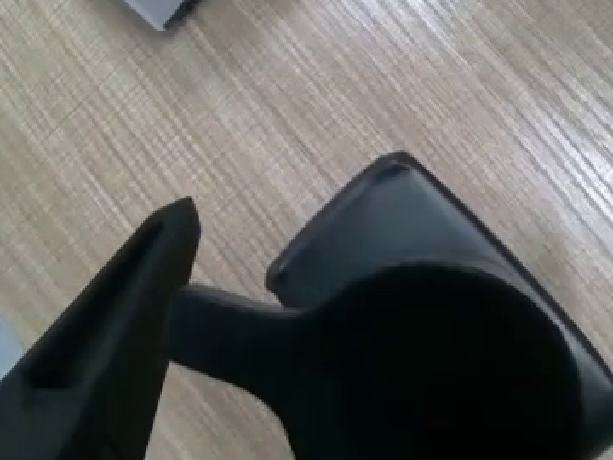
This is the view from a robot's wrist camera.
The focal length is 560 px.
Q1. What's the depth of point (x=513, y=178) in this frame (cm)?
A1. 17.9cm

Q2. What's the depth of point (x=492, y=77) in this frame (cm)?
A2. 18.2cm

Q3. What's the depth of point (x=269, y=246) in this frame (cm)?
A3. 20.1cm

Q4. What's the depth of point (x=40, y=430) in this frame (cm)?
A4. 7.3cm

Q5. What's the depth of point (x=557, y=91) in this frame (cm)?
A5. 17.6cm

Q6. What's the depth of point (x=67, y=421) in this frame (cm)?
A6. 7.3cm

